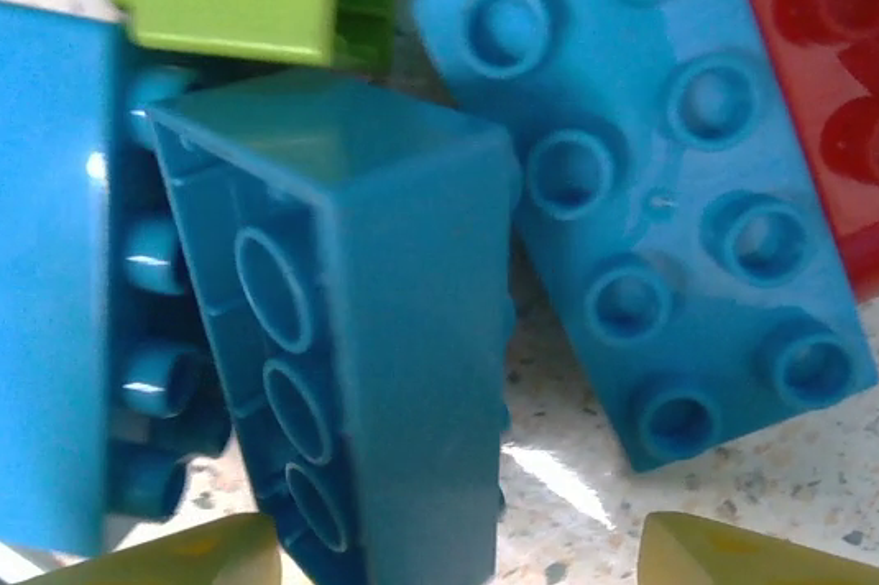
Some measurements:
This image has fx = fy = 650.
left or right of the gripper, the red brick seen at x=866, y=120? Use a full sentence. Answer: Aligning the TCP with the red brick seen at x=866, y=120 requires a shift to the right.
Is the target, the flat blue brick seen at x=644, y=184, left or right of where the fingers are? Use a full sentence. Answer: In the photo, the flat blue brick seen at x=644, y=184 is found to the right of the gripper.
